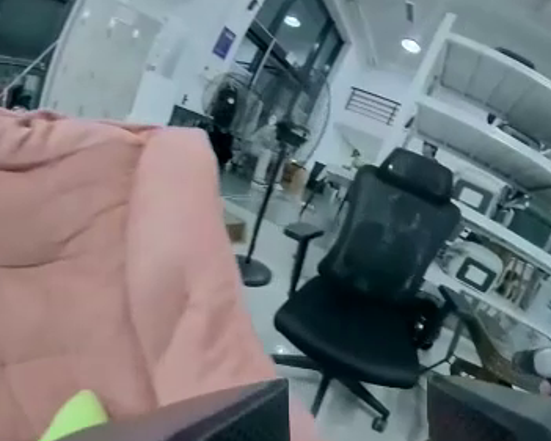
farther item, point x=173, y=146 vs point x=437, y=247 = point x=437, y=247
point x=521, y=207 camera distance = 82.0 centimetres
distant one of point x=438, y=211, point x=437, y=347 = point x=437, y=347
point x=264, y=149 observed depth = 412.9 centimetres
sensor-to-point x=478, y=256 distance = 94.5 centimetres
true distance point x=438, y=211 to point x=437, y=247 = 16.7 centimetres
